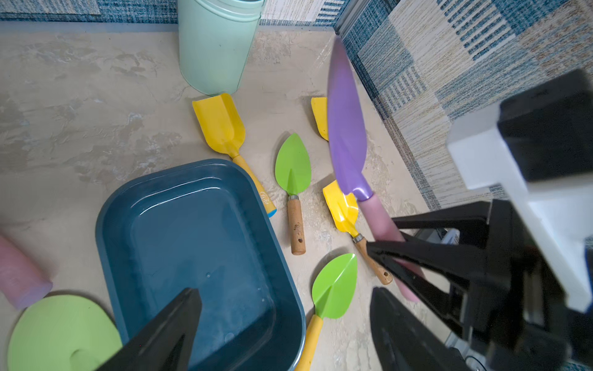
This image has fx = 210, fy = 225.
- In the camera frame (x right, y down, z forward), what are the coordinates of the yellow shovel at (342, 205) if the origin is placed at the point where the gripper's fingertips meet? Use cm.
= (10.3, -0.7, 28.4)
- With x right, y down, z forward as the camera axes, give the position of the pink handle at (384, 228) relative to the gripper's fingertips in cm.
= (7.5, -1.5, 6.5)
